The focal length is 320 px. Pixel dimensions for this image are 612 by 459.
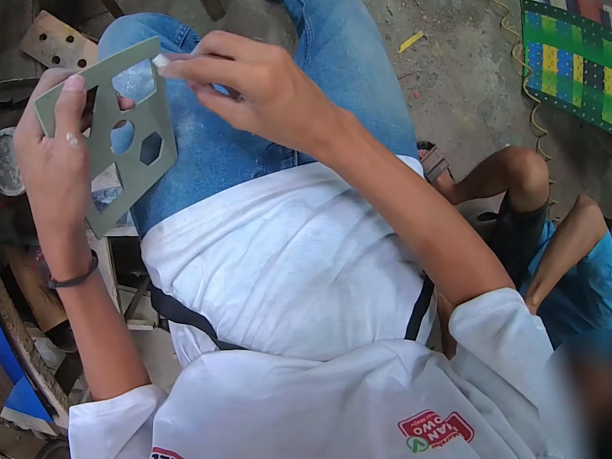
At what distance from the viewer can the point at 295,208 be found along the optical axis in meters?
0.306

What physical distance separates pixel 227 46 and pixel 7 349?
0.522 metres

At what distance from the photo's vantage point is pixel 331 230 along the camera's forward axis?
0.301 m

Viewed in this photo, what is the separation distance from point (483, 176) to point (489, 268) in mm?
569

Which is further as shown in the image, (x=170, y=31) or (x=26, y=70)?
(x=26, y=70)

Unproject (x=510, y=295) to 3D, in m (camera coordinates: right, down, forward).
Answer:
(0.192, 0.053, 0.244)

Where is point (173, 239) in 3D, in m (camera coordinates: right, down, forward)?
(-0.131, 0.009, 0.296)

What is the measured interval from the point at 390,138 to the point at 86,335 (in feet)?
1.188

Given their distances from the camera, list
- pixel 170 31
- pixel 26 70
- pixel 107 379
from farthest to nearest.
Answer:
pixel 26 70
pixel 170 31
pixel 107 379

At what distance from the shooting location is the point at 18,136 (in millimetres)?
132

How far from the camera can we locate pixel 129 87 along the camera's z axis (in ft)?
0.922

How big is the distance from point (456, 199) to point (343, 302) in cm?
73.3

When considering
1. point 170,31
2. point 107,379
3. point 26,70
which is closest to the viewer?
point 107,379

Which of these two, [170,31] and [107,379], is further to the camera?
[170,31]

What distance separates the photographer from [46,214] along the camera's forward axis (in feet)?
0.513

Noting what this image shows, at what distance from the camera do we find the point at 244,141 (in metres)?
0.311

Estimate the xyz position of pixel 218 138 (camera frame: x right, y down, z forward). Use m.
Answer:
(-0.085, -0.093, 0.304)

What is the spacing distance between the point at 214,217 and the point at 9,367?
0.462 meters

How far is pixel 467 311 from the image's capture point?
0.264 m

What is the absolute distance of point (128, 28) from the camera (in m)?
0.280

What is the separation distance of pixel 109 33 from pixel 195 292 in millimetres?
340

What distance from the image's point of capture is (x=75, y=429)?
0.209 metres
